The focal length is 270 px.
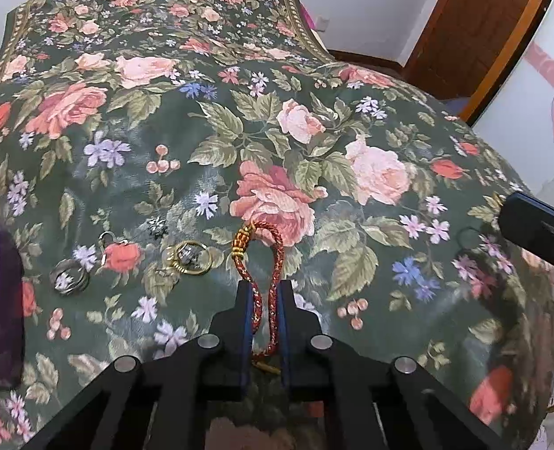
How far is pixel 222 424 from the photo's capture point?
0.292 ft

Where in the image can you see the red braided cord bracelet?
(266,272)

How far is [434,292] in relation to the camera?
0.113 meters

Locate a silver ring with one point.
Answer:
(69,279)

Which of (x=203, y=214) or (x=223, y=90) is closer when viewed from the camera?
(x=203, y=214)

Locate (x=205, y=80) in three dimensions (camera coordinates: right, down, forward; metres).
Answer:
(-0.049, -0.100, 0.166)

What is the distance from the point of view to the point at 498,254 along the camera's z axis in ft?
0.361

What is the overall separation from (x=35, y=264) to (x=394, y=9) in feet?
7.280

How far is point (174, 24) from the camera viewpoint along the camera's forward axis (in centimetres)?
37.2

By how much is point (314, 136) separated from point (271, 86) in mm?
52

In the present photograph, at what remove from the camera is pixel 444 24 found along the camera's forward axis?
1231 millimetres

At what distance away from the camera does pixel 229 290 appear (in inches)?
5.04

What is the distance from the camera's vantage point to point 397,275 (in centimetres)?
12.7

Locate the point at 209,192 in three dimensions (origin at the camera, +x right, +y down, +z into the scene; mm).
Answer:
(-38, -18, 150)

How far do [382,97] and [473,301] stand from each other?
0.165m

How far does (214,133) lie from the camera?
6.26 inches

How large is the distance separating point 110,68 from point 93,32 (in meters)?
0.361

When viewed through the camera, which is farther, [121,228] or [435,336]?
[121,228]

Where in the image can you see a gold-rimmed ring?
(190, 258)

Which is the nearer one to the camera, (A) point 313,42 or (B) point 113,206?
(B) point 113,206
